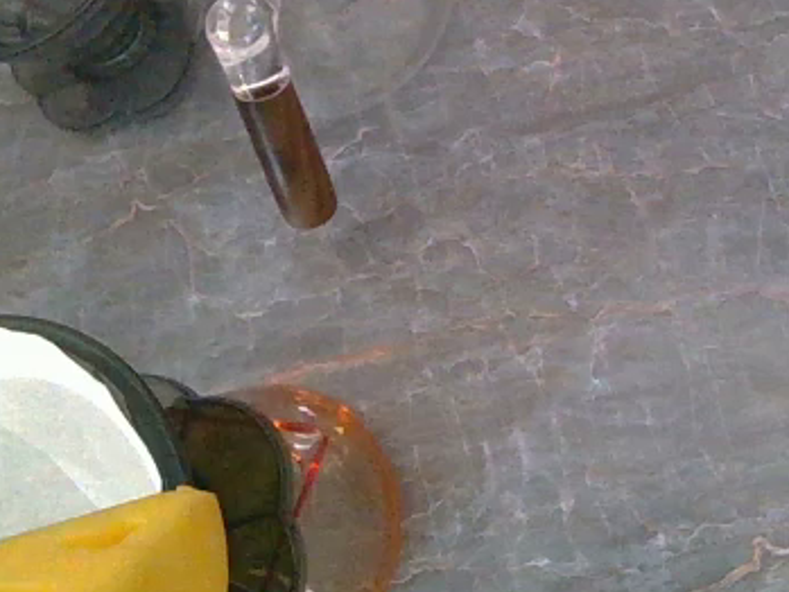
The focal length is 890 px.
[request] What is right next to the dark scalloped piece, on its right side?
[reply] A round orange glass-like object
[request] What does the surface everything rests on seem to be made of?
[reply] It looks like grey, veined stone such as marble, or a laminate made to look like it.
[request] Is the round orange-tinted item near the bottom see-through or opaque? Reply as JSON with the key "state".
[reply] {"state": "see-through"}
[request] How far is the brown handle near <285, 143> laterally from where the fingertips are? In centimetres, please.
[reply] 7.8 cm to the left
